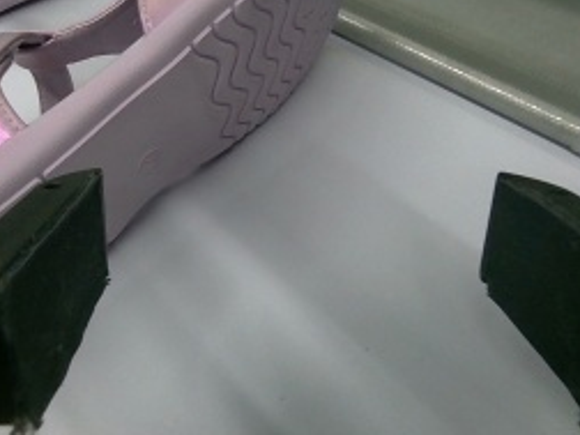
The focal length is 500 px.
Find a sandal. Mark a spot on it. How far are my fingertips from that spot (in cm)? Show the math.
Where the fingertips would meet: pixel (285, 187), depth ≈ 11.2 cm
Sandal: pixel (217, 40), depth ≈ 13.4 cm
Forward = object depth - fingertip depth = 13.4 - 11.2 = 2.2 cm
Right of the fingertips ≈ -1.6 cm
Down from the fingertips ≈ -3.8 cm
Straight-line distance = √(forward² + right² + down²) = √(2.2² + (-1.6)² + (-3.8)²) = 4.7 cm
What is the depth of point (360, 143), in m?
0.178
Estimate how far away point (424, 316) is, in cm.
13.8
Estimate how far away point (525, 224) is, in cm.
8.5
